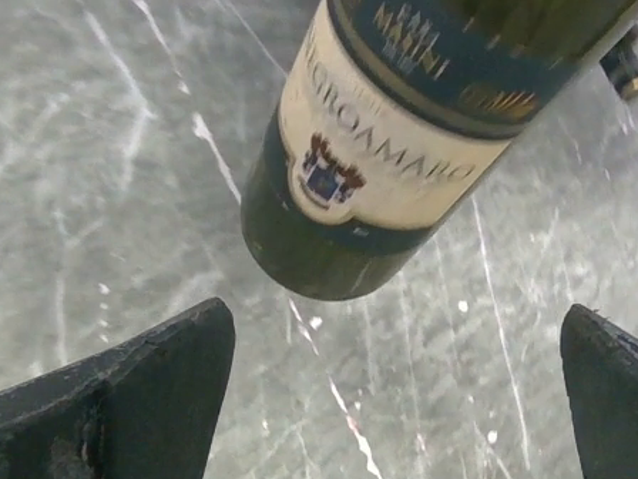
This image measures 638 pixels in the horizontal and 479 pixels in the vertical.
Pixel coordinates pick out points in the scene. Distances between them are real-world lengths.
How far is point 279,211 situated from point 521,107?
0.10 metres

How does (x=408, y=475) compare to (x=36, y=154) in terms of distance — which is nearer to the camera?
(x=408, y=475)

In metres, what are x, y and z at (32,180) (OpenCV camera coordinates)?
(-0.174, -0.036, 0.411)

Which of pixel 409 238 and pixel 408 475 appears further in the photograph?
pixel 408 475

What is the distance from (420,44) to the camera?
0.471 feet

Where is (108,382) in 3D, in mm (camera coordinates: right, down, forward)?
(-30, 21, 97)

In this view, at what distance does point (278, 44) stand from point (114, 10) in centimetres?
12.3

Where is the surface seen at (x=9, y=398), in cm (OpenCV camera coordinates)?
(-4.2, 2.2, 9.3)

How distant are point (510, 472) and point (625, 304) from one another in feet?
0.62

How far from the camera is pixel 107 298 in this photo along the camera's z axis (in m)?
0.39

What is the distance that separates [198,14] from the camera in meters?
0.51

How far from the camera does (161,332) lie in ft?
0.40

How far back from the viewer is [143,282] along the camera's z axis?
0.40m

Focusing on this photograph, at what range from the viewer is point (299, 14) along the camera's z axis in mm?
539

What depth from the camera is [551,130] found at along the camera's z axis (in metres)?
0.56

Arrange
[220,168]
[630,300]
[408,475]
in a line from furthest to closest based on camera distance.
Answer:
[630,300] → [220,168] → [408,475]

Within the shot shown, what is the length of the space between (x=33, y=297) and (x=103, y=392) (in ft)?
1.03

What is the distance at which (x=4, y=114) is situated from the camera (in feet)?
1.41

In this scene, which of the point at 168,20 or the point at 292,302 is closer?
the point at 292,302

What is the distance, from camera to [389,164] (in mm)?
176

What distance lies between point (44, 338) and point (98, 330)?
0.089ft

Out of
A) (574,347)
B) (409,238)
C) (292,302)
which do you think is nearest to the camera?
(574,347)

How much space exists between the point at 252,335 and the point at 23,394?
0.31 meters
